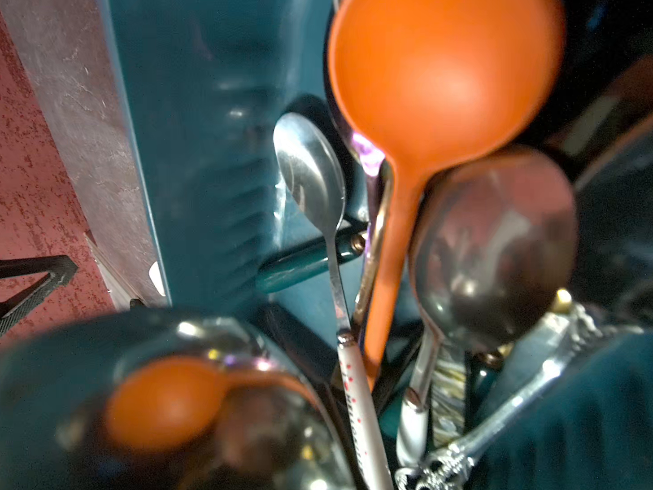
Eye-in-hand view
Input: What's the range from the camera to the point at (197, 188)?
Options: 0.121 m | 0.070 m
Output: 0.121 m
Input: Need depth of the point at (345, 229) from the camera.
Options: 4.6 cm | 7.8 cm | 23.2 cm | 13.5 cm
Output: 13.5 cm
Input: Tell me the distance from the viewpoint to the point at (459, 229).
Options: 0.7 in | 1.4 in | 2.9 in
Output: 2.9 in
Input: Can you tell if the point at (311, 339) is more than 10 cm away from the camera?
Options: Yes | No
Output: Yes
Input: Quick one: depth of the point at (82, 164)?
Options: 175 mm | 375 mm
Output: 375 mm
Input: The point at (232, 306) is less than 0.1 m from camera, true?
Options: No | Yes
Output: No
